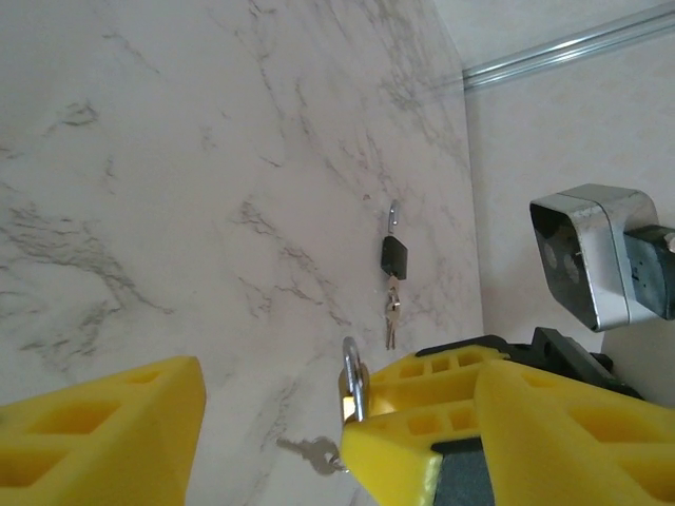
1. Sideways distance, fingertips to the small black padlock @ (392, 256)?
(1) left: 43 mm
(2) right: 43 mm
(2)
2. Would the hand remain short of the small black padlock @ (392, 256) following a 95 mm forward move along its axis?
(1) No
(2) Yes
(2)
